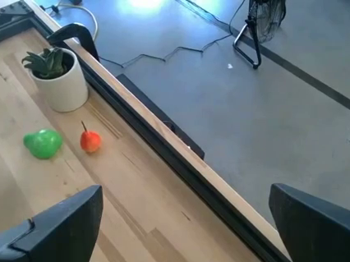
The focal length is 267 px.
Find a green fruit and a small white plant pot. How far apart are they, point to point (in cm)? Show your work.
Green fruit: at (44, 144), depth ~ 39.8 cm
Small white plant pot: at (62, 78), depth ~ 39.7 cm
Gap in the image plane ~ 10.2 cm
Depth gap = 39.8 - 39.7 = 0.1 cm
Straight-line distance = sqrt(gap in the image plane**2 + depth gap**2) = sqrt(10.2**2 + 0.1**2) = 10.2 cm
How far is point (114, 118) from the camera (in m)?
0.44
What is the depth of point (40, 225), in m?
0.07
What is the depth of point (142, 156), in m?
0.40
